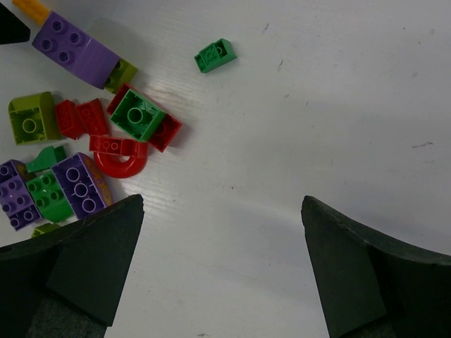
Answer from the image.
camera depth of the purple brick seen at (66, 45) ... 8 in
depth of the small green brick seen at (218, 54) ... 9 in
